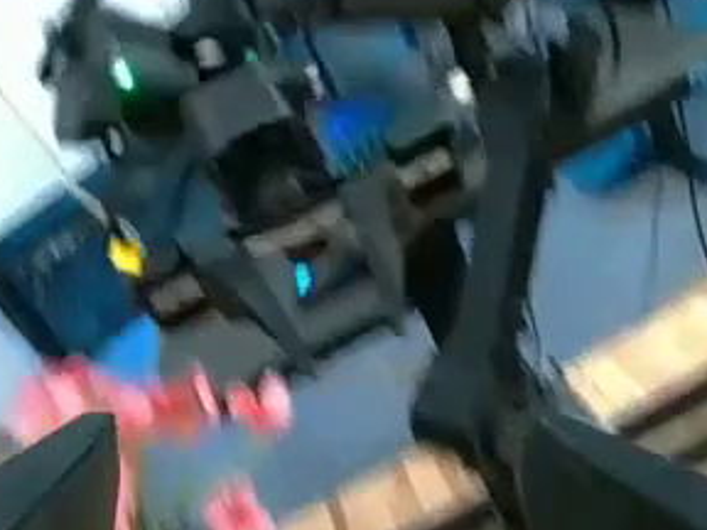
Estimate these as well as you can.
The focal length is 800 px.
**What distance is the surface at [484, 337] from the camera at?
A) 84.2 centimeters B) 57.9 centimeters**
B) 57.9 centimeters

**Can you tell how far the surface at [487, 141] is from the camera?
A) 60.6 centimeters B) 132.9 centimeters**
A) 60.6 centimeters

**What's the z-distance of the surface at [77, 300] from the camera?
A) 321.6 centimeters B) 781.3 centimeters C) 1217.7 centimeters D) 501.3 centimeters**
A) 321.6 centimeters

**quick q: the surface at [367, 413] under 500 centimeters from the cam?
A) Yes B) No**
A) Yes

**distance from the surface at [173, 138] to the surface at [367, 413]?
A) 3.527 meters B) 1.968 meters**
B) 1.968 meters

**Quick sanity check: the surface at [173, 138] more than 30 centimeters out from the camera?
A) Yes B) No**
A) Yes

